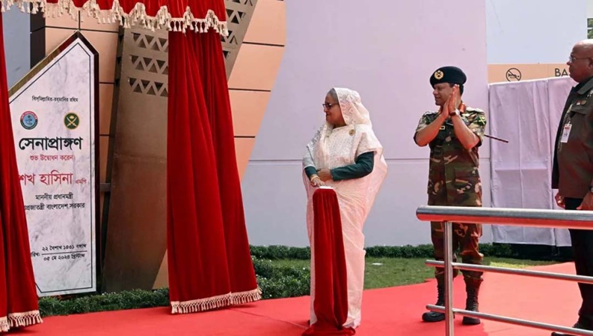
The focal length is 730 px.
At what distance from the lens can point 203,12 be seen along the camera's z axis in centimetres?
541

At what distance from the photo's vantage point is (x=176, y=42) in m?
5.52

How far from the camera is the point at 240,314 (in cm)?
526

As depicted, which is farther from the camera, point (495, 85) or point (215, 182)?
point (495, 85)

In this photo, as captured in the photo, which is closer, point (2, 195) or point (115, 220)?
point (2, 195)

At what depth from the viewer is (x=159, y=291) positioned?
598 centimetres

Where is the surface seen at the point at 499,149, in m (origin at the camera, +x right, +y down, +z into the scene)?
(2.67, -0.25, 9.55)

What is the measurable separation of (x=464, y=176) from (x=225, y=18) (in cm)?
223

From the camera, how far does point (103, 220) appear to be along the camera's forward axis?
6168 millimetres

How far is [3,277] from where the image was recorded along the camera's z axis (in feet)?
14.8

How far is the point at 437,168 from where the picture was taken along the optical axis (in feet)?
15.8

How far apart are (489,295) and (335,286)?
203 centimetres

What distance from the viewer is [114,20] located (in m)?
4.98

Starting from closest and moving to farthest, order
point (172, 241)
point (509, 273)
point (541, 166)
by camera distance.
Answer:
point (509, 273) < point (172, 241) < point (541, 166)

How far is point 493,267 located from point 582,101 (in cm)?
170

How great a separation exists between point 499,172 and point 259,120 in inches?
159

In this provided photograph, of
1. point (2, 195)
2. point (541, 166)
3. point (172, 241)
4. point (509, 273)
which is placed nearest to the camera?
point (509, 273)

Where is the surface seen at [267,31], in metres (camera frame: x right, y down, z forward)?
(-0.27, -1.27, 6.78)

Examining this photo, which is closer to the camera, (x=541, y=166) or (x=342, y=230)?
(x=342, y=230)

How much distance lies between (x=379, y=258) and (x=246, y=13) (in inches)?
152

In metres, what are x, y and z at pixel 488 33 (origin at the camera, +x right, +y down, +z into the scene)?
(4.05, -2.83, 15.35)

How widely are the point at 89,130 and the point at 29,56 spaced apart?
1.76 m

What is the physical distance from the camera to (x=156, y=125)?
6.21m
